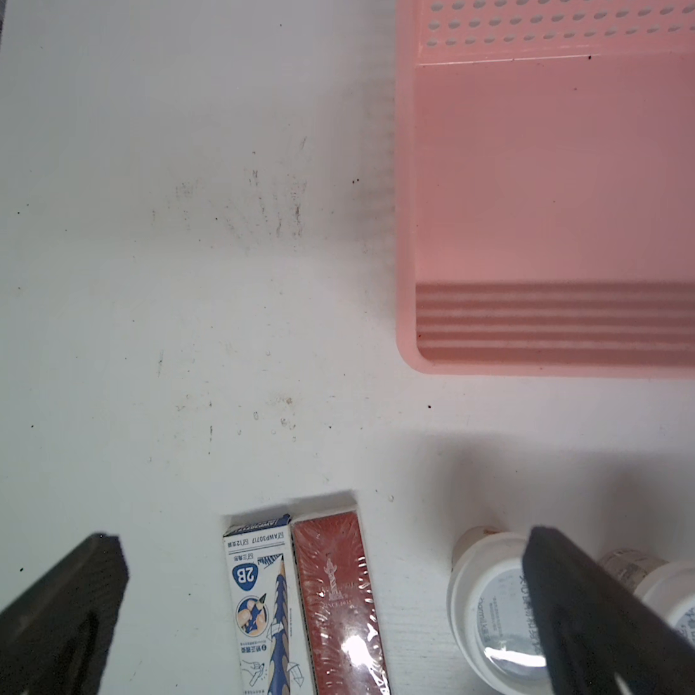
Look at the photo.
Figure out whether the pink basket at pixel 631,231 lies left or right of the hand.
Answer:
Right, that's it.
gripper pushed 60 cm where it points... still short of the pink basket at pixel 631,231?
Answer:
no
